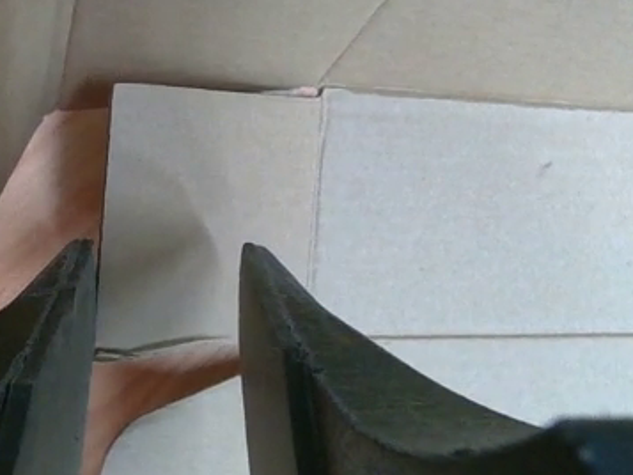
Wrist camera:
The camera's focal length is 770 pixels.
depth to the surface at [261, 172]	0.171 m
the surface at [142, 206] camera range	0.160 m
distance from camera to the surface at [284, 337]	0.100 m
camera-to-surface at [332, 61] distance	0.162 m
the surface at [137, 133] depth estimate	0.158 m
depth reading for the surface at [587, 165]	0.204 m
